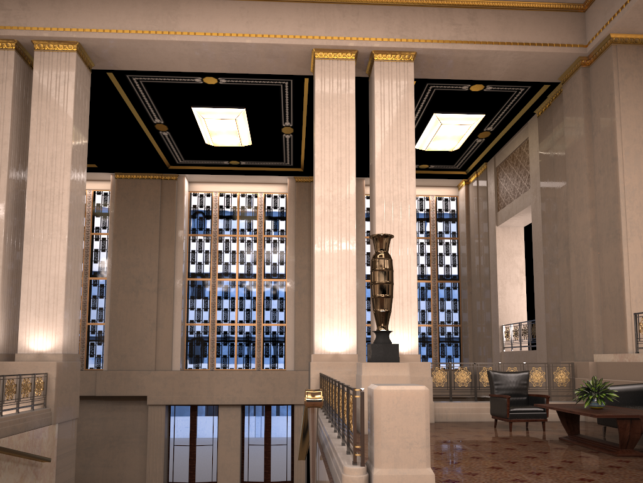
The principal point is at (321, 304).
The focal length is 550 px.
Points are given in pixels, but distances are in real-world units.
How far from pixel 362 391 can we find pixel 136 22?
27.5 ft

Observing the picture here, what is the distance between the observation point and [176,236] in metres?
16.0

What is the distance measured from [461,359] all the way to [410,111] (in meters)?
9.03

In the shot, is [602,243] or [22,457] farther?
[602,243]

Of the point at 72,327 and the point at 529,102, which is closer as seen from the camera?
the point at 72,327

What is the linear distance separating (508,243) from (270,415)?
798 centimetres

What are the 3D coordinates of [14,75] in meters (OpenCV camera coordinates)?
(-5.19, -3.87, 9.35)

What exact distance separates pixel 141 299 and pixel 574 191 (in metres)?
11.4

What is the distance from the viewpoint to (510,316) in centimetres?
1422

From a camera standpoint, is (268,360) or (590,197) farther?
(268,360)

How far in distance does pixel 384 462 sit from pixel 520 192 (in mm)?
10842

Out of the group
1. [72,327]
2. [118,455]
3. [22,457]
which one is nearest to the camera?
[22,457]

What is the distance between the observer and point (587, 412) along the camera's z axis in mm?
5913

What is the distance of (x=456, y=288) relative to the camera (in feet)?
55.3

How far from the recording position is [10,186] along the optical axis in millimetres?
9237

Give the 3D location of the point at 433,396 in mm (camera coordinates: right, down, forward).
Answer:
(1876, 1528, 9259)

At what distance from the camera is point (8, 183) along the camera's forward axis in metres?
9.18

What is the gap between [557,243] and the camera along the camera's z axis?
10.9 metres

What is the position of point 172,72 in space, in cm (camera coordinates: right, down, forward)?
(-278, -436, 1037)

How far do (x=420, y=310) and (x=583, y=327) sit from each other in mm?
7206

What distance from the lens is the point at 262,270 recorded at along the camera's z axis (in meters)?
16.6

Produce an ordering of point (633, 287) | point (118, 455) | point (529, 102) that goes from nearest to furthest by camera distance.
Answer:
1. point (633, 287)
2. point (529, 102)
3. point (118, 455)

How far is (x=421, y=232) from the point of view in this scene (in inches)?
668
